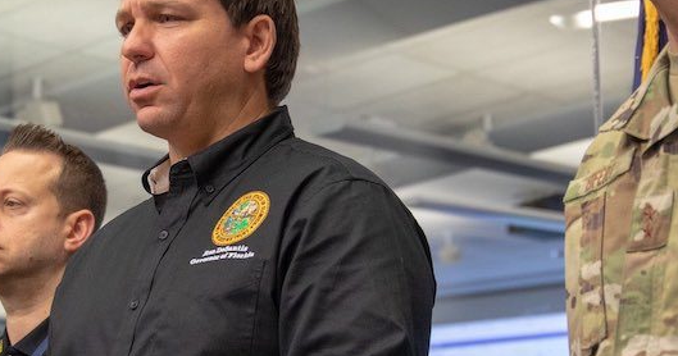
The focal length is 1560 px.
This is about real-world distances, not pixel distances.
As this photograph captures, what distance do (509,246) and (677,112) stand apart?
332 centimetres

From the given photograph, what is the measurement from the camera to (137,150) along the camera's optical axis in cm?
461

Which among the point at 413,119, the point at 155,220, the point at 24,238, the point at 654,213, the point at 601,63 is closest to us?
the point at 654,213

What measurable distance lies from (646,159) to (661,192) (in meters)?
0.06

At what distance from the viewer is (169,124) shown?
192 cm

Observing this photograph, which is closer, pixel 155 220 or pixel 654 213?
pixel 654 213

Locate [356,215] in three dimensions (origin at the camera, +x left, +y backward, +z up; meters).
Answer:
(-0.02, -1.70, -0.04)

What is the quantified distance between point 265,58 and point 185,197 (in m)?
0.21

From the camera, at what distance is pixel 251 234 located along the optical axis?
5.70 feet

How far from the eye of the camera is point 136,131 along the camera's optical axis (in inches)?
178

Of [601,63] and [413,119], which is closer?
[601,63]

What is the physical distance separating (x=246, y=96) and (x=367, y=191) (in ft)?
0.99

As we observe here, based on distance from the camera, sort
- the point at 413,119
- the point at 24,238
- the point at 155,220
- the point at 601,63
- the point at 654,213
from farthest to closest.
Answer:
the point at 413,119
the point at 601,63
the point at 24,238
the point at 155,220
the point at 654,213

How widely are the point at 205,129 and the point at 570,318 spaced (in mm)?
573

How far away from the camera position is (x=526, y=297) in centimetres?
430

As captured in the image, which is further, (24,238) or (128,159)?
(128,159)

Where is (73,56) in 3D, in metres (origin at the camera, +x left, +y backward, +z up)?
(0.80, -4.64, 0.36)

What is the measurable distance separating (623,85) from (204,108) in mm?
1789

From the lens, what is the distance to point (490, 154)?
4264 mm

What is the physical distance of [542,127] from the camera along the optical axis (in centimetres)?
389

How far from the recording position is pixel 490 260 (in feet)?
16.9

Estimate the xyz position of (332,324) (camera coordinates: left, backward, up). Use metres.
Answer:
(0.01, -1.60, -0.15)

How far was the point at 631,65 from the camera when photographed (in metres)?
3.50
